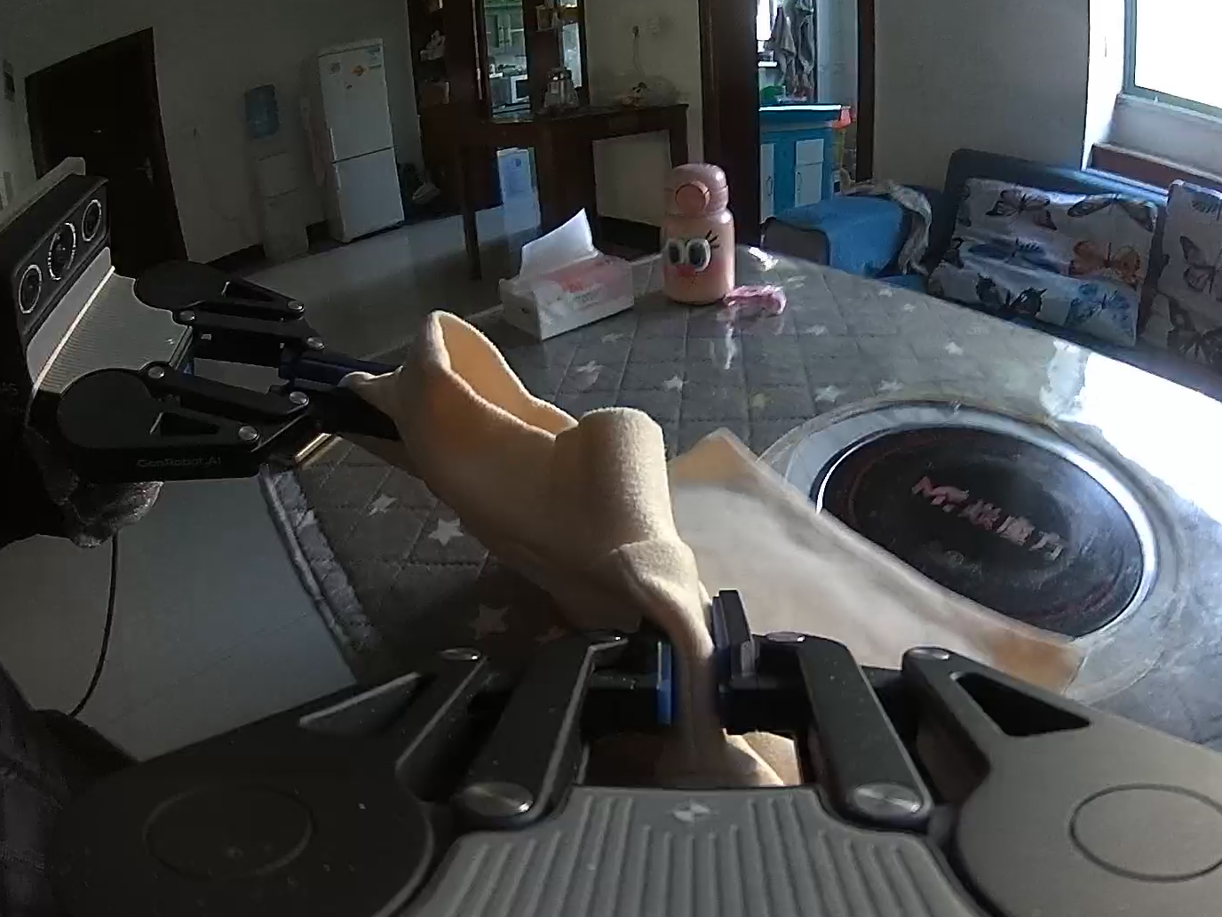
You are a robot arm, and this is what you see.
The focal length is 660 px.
width (the pink cartoon bottle) = 77 millimetres.
nearer item, the round black hotplate vs the pink cartoon bottle = The round black hotplate.
